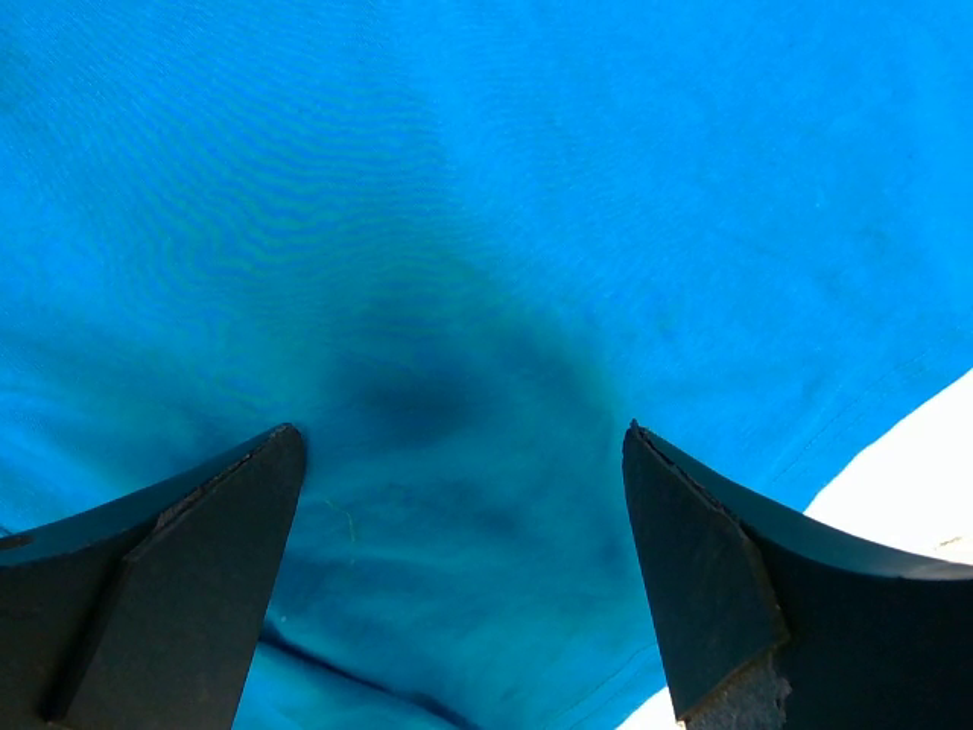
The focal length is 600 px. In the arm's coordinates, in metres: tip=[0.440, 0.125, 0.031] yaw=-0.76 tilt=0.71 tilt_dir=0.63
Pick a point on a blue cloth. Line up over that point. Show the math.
Blue cloth: pixel (461, 236)
Going straight down, the gripper lands at: (457, 426)
Offset right in the image: about 0.001 m
Offset up in the image: about 0.050 m
Image right, in the arm's axes = (cos(yaw), sin(yaw)) = (cos(-0.76), sin(-0.76)) = (0.725, -0.689)
Image up, in the arm's axes = (-sin(yaw), cos(yaw)) = (0.689, 0.725)
Move = offset right * image right + offset up * image up = 0.001 * (0.725, -0.689) + 0.050 * (0.689, 0.725) = (0.035, 0.036) m
Target = tip + move = (0.440, 0.125) + (0.035, 0.036) = (0.475, 0.161) m
Length of the move = sqrt(0.035^2 + 0.036^2) = 0.050 m
Lined up already (within 0.02 m)? 0.050 >= 0.02, so no
